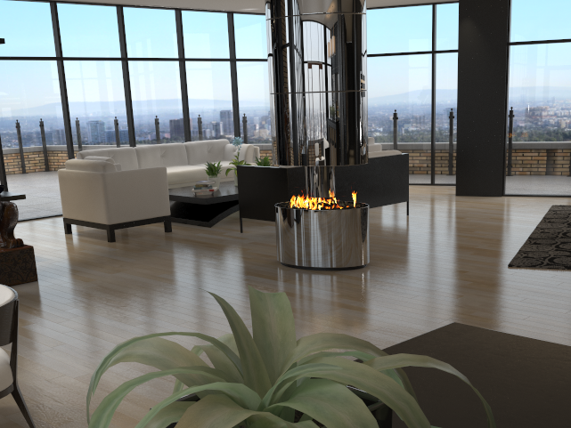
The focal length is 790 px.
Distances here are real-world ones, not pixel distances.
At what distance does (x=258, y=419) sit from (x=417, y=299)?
17.1 feet

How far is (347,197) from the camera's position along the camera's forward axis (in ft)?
22.3

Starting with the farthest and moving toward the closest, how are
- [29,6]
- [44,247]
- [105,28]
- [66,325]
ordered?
[105,28]
[29,6]
[44,247]
[66,325]

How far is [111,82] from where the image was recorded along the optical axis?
1137cm

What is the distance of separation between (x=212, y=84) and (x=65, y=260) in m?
5.51

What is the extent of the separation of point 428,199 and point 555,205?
70.6 inches

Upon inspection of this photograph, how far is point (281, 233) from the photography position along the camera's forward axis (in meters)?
7.00

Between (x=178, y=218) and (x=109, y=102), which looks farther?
(x=109, y=102)

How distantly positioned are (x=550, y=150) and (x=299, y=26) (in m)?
5.56

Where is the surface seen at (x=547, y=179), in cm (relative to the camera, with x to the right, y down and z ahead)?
(361, -48, 1088)

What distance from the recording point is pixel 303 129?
21.8 ft

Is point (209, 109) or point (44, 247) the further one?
point (209, 109)

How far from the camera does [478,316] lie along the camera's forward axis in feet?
17.0

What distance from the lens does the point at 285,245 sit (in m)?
6.96

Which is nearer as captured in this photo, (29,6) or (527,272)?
(527,272)

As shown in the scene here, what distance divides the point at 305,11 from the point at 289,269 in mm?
2118

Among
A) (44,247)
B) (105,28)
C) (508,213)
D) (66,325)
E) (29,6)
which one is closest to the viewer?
(66,325)

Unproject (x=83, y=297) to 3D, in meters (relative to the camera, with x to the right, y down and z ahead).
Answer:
(-1.58, 0.66, 6.19)

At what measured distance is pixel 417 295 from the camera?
19.1 ft

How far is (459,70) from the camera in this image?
11088 millimetres

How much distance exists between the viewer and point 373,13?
42.0 ft

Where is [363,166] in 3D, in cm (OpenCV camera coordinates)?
(89, -53, 907)

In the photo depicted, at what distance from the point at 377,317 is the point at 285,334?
4688mm
